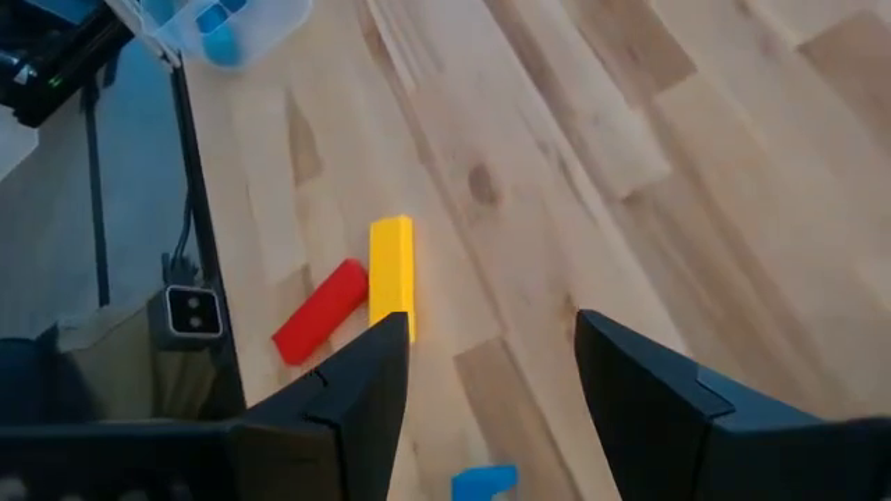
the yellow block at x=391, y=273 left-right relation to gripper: left
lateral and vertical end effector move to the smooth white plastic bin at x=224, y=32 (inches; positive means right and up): [-9.0, +4.0]
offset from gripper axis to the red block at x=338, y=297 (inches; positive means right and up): [-3.8, -3.7]
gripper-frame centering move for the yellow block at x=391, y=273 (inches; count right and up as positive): [-2.2, -2.8]
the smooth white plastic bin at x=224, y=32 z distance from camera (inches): 16.5
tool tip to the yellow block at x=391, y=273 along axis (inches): 7.8
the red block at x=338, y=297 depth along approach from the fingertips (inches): 8.1
